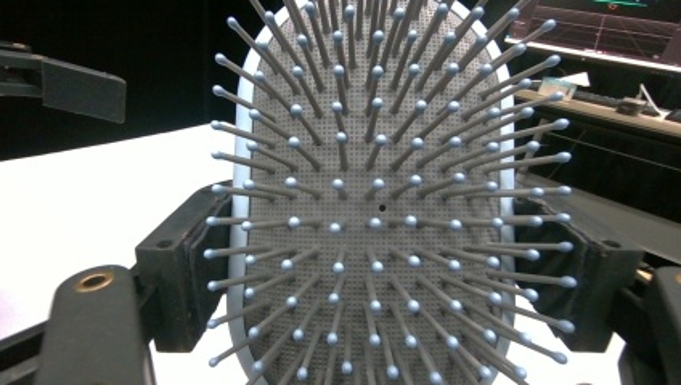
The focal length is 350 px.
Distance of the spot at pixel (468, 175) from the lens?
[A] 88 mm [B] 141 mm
[A] 88 mm
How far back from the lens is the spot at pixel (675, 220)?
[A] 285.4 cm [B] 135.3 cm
[B] 135.3 cm
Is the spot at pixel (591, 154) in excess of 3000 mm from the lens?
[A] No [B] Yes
[A] No
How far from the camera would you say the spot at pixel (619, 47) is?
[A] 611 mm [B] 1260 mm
[B] 1260 mm
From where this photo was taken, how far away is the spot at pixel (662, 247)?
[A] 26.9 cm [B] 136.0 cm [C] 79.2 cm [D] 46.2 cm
[B] 136.0 cm
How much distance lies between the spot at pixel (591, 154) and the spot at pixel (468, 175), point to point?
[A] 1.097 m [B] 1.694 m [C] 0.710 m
[B] 1.694 m
